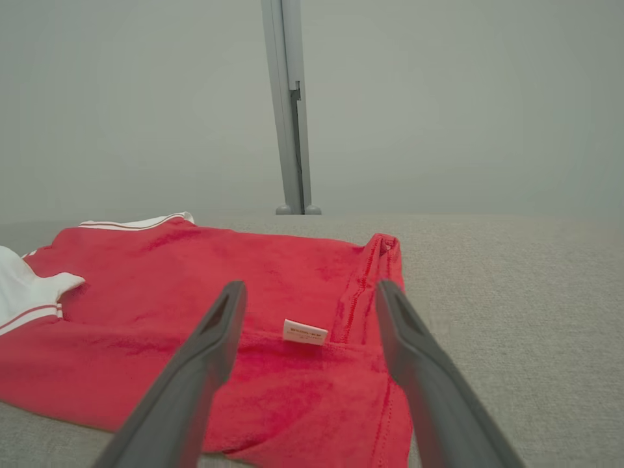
**Question:** The spot at <621, 201> vs the spot at <197, 260>: is the first one farther from the camera?
**Answer:** yes

